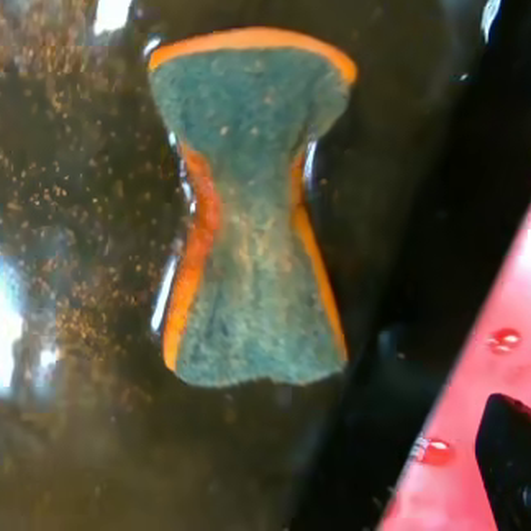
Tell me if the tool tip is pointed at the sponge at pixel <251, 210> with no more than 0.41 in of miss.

No

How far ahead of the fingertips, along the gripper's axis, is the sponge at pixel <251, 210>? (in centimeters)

~6 cm

